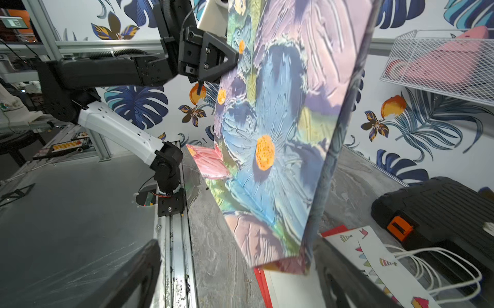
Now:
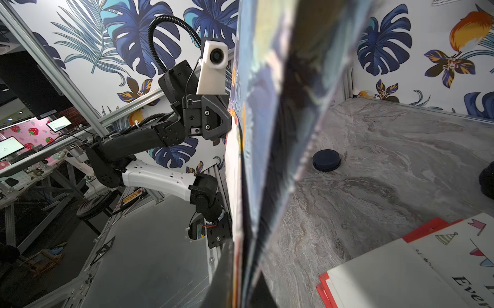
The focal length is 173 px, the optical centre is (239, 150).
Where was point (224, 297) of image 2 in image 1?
on the gripper
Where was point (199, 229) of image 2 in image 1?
[149, 197]
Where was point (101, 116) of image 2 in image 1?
[61, 40]
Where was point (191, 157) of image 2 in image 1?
[155, 125]
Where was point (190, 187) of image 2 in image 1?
[156, 152]
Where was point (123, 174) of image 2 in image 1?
[83, 111]
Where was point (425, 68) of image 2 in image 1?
[362, 122]
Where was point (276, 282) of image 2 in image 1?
[218, 255]
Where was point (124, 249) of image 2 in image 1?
[46, 199]
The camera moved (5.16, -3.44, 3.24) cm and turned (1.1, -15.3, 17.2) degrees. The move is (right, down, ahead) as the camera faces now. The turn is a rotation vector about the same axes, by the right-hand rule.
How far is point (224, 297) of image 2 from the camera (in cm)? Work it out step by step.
Match in image 1: it moves with the camera, so can't triangulate
Depth by eye: about 5.9 cm
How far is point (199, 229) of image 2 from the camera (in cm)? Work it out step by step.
Match in image 1: (149, 197)
Lens distortion: small, but non-square pixels can throw off triangulation
Depth by eye: about 56.1 cm
